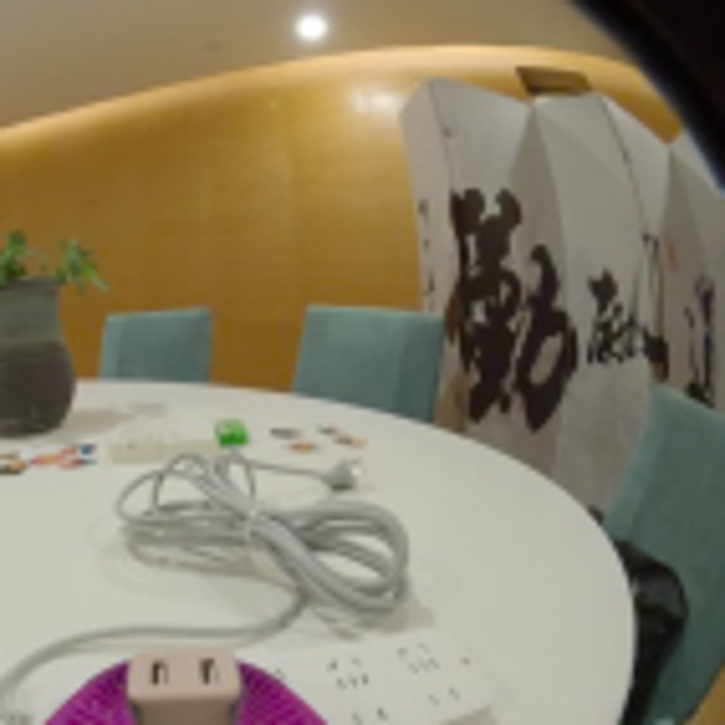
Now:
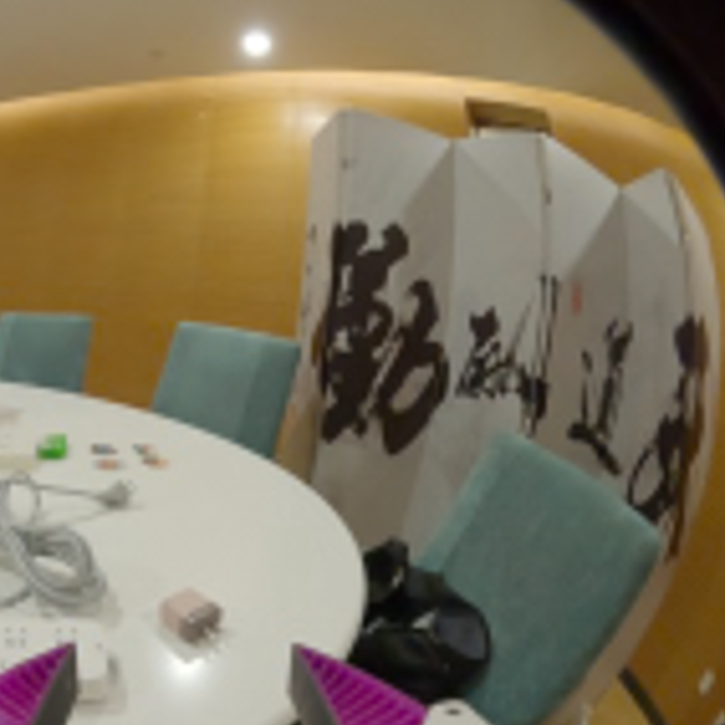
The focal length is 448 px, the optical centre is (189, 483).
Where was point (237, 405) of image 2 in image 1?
[388, 386]
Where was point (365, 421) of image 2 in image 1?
[508, 396]
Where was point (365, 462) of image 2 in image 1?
[511, 439]
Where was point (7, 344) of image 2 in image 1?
[119, 345]
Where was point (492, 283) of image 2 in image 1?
[602, 244]
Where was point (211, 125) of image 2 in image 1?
[284, 113]
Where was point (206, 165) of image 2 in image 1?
[288, 154]
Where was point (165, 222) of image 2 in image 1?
[258, 215]
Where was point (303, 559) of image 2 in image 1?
[558, 529]
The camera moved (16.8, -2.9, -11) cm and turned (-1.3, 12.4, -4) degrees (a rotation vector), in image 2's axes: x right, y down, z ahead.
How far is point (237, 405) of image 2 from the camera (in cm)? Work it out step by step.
In image 1: (388, 386)
Lens distortion: too large to triangulate
Depth by eye ≈ 134.2 cm
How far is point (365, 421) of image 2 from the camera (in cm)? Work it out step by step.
In image 1: (508, 396)
Lens distortion: too large to triangulate
Depth by eye ≈ 143.7 cm
